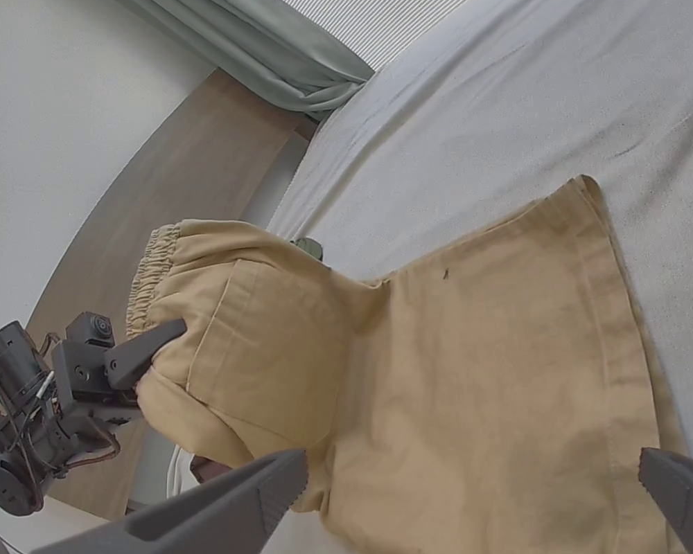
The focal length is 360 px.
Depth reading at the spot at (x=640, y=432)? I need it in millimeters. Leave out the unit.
115
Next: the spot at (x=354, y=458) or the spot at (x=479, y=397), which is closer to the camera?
spot at (x=479, y=397)
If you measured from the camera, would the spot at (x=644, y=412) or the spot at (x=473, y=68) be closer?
spot at (x=644, y=412)
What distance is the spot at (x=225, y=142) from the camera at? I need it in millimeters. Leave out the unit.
1255
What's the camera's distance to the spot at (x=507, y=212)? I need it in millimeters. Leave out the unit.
264
